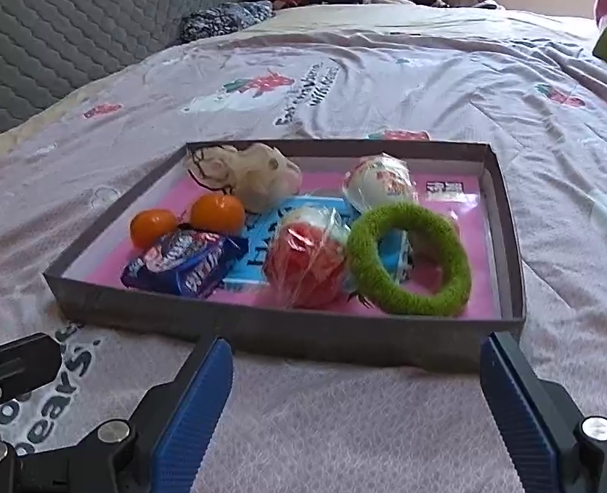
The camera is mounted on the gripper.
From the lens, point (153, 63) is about 906 millimetres away.
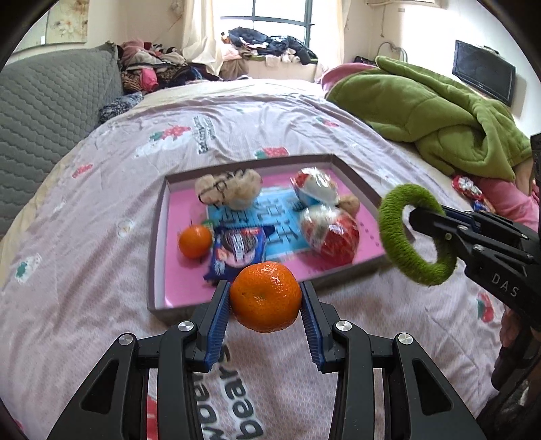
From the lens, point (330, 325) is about 77 millimetres away.
